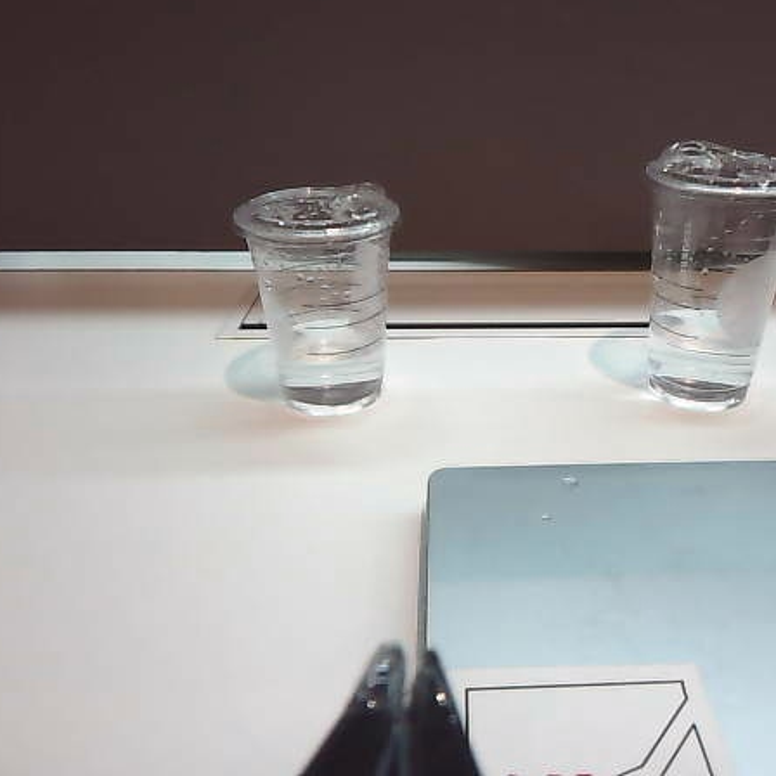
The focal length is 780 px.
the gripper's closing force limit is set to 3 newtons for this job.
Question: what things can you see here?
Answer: i can see clear plastic cups with lids, a flat grey-blue panel with a printed label on it, and a dark gripper, all at a white surface.

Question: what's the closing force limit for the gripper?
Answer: the closing force limit is 3 newtons.

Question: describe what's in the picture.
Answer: a dark gripper points over a white surface where two lidded see-through cups stand behind a flat, shiny grey-blue panel.

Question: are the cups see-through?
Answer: yes, they're clear

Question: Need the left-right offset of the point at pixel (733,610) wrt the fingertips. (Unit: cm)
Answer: 10.5 centimetres right

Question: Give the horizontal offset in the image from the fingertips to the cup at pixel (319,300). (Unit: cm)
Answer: 9.1 centimetres left

